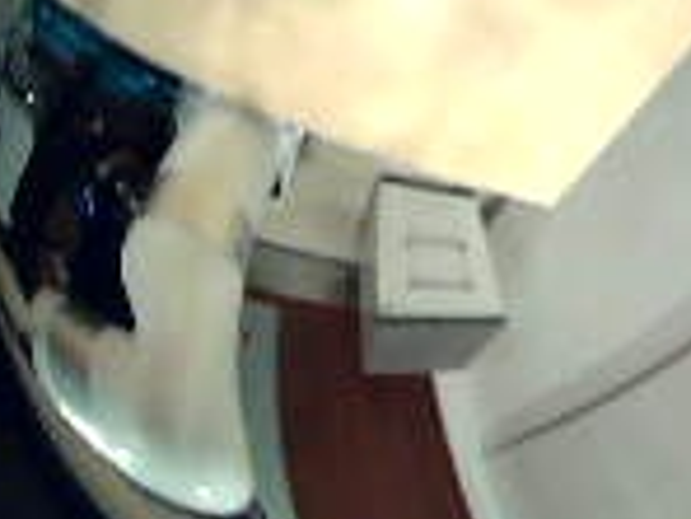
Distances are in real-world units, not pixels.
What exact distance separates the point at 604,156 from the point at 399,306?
2.349ft

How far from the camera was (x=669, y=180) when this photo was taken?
1.717 ft

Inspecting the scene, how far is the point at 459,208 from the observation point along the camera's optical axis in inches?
49.12

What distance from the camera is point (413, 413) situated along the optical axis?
1.406m

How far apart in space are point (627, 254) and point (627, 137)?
305mm

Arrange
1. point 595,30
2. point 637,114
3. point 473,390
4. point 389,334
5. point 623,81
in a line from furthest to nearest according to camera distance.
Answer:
point 473,390 → point 389,334 → point 637,114 → point 623,81 → point 595,30

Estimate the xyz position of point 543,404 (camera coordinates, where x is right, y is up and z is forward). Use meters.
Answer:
(0.512, -0.477, 1.000)

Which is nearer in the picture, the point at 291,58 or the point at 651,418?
the point at 291,58

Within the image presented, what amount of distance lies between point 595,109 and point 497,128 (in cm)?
10.0

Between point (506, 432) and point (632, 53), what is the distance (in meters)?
1.319

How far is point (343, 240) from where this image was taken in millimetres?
1692

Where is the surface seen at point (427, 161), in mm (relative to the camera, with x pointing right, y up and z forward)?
(72, 90, 333)

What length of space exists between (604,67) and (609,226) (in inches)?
26.22

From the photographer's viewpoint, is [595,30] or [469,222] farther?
[469,222]

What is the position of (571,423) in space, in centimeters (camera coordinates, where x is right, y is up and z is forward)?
(52.3, -50.1, 87.3)

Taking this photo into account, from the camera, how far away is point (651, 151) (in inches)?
22.29

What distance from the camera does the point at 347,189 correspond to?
1418mm

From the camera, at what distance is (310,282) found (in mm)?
1842

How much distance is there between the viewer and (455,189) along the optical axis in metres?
1.294

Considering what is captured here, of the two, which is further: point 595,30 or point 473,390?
point 473,390

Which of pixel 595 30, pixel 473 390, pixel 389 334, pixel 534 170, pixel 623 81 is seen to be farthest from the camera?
pixel 473 390

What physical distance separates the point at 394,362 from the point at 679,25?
4.309 feet

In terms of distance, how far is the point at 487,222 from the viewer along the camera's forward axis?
131.7cm
